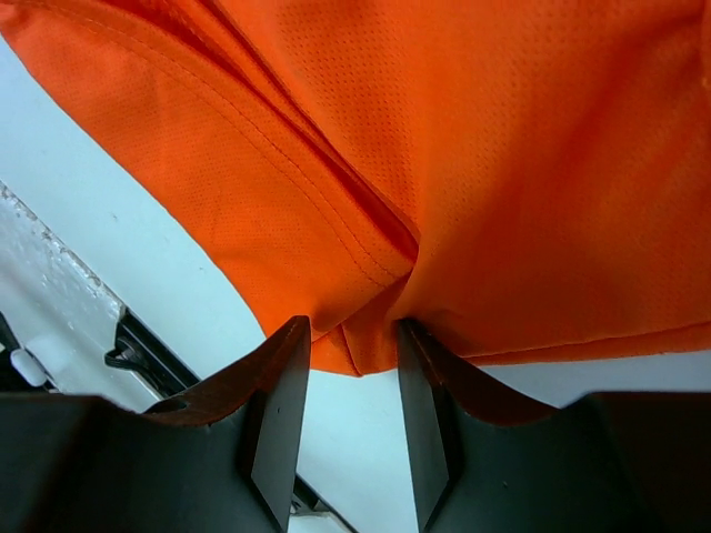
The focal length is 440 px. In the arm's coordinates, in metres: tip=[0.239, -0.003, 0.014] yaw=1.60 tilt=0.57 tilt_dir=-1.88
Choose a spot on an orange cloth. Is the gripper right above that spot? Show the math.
Orange cloth: pixel (484, 169)
Where the gripper would land: (358, 317)
Gap right in the image ≈ 0.035 m
Gap up in the image ≈ 0.066 m
Image right, in the arm's axes = (cos(yaw), sin(yaw)) = (cos(1.60), sin(1.60)) = (-0.029, 1.000)
Image up, in the arm's axes = (-sin(yaw), cos(yaw)) = (-1.000, -0.029)
Move = gap right * image right + gap up * image up = 0.035 * (-0.029, 1.000) + 0.066 * (-1.000, -0.029) = (-0.067, 0.033) m
New position = tip + move = (0.239, -0.003) + (-0.067, 0.033) = (0.172, 0.030) m
Distance to move = sqrt((-0.067)^2 + 0.033^2) = 0.075 m
Lined up (within 0.02 m)? 0.075 >= 0.02, so no
